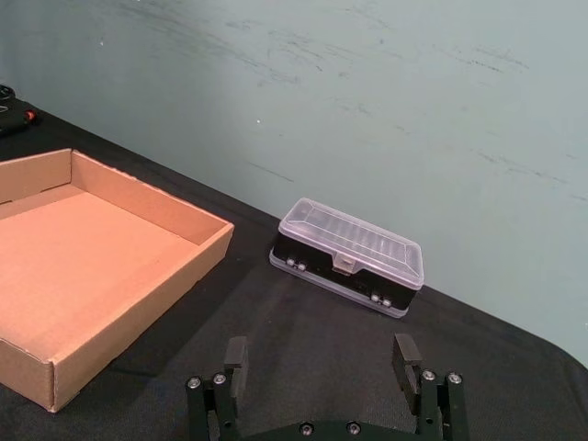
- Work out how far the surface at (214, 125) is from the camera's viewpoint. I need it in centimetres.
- 76.8 cm
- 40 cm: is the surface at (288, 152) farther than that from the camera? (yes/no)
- yes
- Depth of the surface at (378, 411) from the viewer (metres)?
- 0.268 m
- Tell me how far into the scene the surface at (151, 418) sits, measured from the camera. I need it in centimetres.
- 21.2 cm
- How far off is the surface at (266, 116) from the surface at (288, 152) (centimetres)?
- 8.3 cm
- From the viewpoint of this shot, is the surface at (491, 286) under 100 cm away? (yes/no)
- yes
